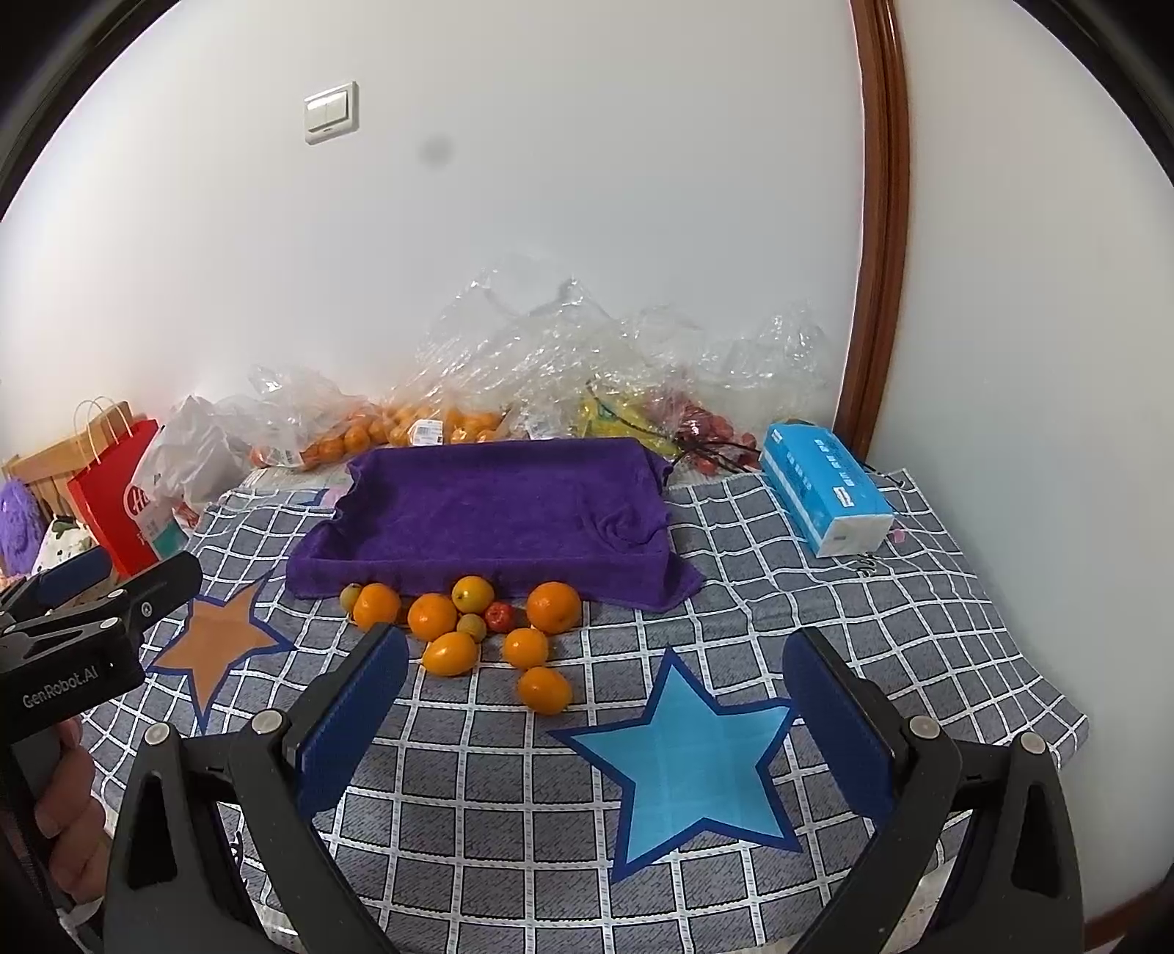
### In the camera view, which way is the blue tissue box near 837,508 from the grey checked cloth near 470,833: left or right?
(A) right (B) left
A

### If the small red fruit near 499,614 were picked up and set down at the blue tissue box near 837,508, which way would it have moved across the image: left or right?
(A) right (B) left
A

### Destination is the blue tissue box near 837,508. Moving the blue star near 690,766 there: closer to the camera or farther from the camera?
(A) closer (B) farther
B

